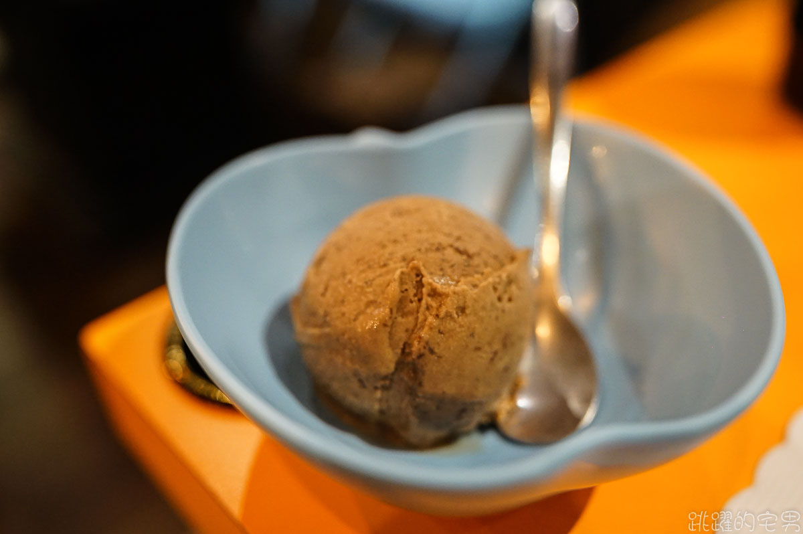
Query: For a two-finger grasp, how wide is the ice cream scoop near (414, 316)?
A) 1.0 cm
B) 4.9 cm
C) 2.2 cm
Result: B
